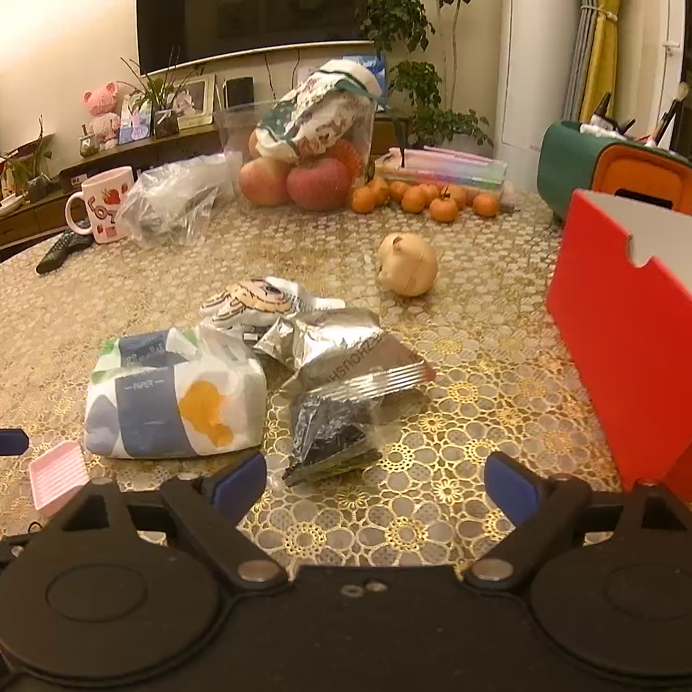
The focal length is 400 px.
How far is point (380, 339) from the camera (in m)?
0.22
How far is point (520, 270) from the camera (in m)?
0.38
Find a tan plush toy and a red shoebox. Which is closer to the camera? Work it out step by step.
Tan plush toy: at (408, 263), depth ≈ 29.8 cm
Red shoebox: at (685, 325), depth ≈ 14.4 cm
Compare the depths: 14.4 < 29.8
Answer: red shoebox
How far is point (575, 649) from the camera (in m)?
0.04
